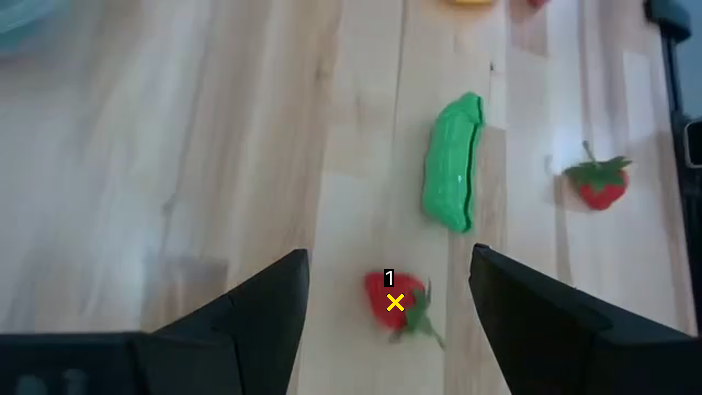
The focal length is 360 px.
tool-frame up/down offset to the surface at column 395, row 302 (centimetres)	down 5.8
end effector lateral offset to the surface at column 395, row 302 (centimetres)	right 1.1
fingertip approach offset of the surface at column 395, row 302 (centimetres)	6.0
